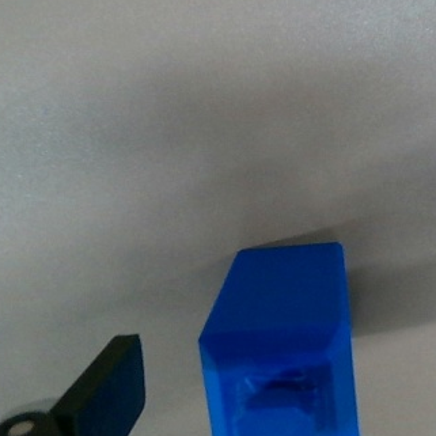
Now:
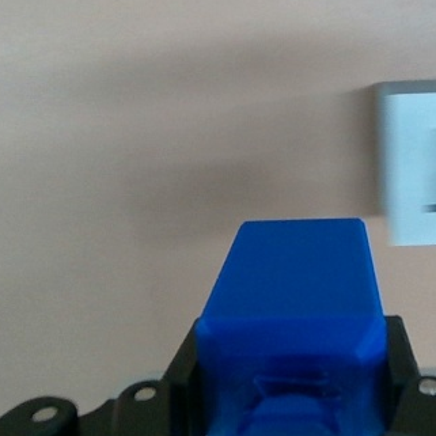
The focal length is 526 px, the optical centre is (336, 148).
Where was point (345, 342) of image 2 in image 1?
moved
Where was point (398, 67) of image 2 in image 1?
out of view
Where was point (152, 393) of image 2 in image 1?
on the gripper
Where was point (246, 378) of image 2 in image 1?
moved
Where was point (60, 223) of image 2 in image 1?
hidden
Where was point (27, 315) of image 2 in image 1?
out of view
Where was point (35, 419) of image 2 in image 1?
on the gripper
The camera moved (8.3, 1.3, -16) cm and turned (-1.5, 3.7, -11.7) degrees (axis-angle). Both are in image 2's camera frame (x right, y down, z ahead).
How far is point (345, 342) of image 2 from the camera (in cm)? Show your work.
Same point in image 1: it moved, so can't triangulate
Depth ≈ 12.6 cm
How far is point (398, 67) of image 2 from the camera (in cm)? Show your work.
Same point in image 1: out of view, so can't triangulate
Depth ≈ 36.8 cm
